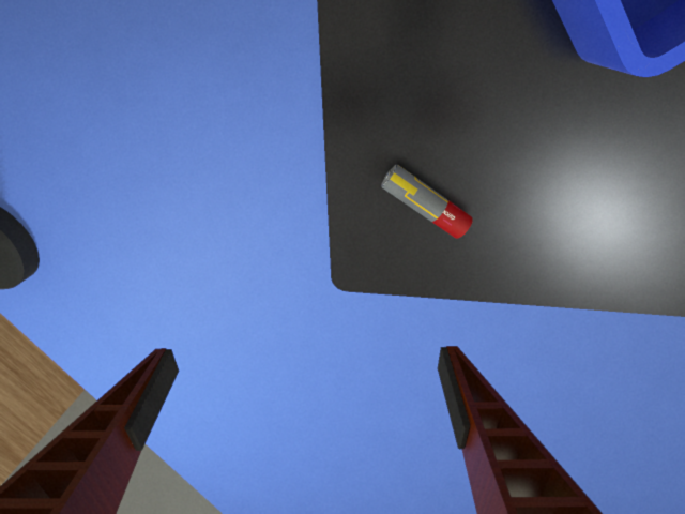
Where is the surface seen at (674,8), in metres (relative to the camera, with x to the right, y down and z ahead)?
(0.164, -0.123, 0.192)

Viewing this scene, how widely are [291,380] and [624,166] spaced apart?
1.101 feet

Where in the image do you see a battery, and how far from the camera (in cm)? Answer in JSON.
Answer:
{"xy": [426, 201], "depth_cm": 25.7}

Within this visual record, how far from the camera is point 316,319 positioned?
353 mm

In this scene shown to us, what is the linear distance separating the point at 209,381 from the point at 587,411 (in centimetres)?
37.9

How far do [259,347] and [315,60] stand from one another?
26.4 centimetres

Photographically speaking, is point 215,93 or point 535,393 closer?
point 215,93

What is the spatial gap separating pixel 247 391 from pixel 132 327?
0.137 meters

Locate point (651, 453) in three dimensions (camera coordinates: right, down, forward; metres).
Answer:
(0.300, 0.191, 0.377)

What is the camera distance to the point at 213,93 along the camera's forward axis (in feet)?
0.852

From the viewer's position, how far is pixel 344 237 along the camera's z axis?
30.2 centimetres

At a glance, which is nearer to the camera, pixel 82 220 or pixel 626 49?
pixel 626 49

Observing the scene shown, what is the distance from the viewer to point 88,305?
1.281ft

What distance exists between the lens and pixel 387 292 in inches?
12.74

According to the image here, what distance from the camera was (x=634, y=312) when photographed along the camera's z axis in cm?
29.7

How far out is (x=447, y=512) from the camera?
1.611 feet

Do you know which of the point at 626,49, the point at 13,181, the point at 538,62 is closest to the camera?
the point at 626,49

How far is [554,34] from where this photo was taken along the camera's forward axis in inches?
8.40
